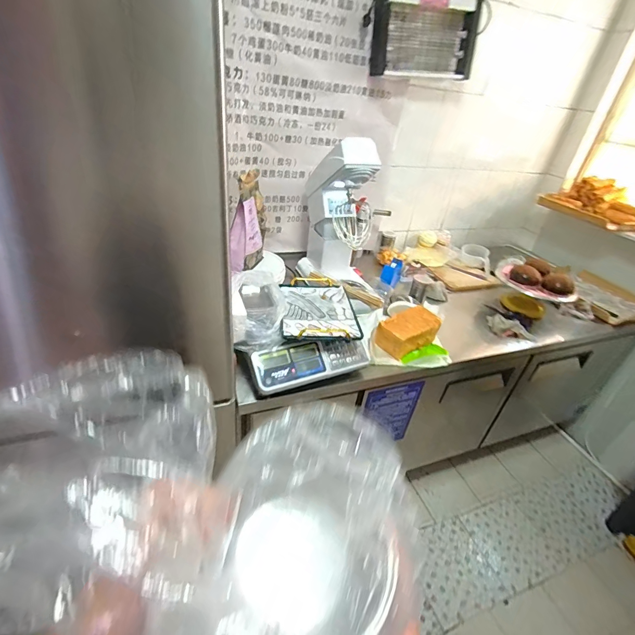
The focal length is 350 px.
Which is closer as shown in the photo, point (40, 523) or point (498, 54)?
point (40, 523)

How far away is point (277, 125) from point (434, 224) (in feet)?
3.093

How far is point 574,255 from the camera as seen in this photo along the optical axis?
5.808ft

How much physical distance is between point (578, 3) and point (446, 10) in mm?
666

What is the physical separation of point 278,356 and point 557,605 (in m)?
1.373

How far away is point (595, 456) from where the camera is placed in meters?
1.746

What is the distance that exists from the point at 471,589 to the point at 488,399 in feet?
2.226

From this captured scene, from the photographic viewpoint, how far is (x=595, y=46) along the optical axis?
153.0 centimetres

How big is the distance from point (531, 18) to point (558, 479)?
1.968 metres

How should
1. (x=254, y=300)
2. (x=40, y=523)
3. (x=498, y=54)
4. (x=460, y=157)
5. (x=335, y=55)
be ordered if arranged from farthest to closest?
(x=460, y=157)
(x=498, y=54)
(x=335, y=55)
(x=254, y=300)
(x=40, y=523)

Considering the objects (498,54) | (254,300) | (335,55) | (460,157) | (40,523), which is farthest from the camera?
(460,157)

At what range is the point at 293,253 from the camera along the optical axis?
5.007 ft

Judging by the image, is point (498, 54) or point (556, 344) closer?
point (556, 344)

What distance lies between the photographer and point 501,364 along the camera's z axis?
128.7 centimetres

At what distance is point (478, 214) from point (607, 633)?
175.0 cm

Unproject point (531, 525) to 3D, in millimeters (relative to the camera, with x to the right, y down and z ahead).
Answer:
(876, 852, 1448)

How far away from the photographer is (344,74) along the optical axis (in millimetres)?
1262

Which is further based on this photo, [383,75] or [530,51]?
[530,51]

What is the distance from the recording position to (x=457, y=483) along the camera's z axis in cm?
157.7

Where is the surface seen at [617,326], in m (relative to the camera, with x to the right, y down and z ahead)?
(1.165, 0.033, 1.372)

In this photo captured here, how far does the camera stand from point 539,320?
1395 millimetres

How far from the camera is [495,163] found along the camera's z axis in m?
1.798

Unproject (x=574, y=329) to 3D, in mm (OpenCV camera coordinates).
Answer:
(979, 45, 1344)
